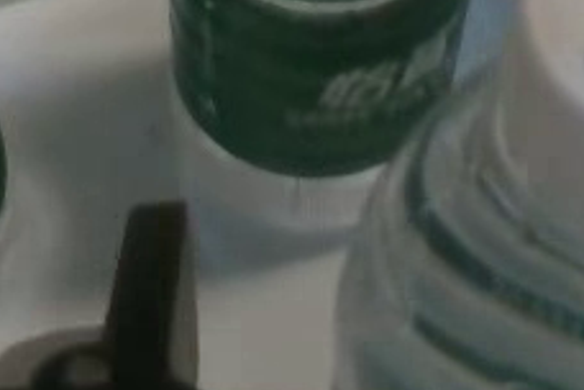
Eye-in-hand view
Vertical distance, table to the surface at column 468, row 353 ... 13 centimetres.
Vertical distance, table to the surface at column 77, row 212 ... 0 centimetres.
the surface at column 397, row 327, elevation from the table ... 13 centimetres.
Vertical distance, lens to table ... 30 centimetres.
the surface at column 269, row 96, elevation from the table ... 6 centimetres.
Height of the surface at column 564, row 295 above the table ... 15 centimetres.
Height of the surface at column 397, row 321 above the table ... 13 centimetres.
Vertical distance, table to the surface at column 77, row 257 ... 0 centimetres.
